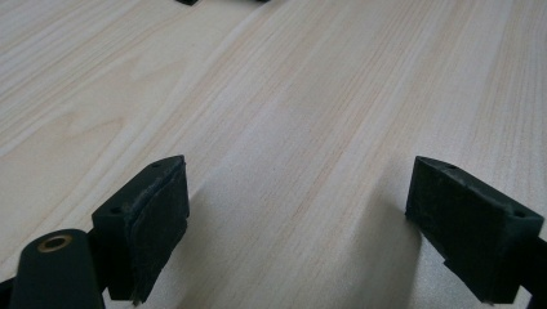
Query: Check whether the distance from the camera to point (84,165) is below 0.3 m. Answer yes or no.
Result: Yes.
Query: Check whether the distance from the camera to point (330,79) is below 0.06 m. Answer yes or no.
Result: No.
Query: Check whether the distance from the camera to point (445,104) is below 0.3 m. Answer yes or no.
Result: Yes.
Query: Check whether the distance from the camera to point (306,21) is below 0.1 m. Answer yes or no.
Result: No.
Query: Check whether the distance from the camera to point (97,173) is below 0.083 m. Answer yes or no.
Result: No.
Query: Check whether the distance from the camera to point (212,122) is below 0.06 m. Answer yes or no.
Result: No.
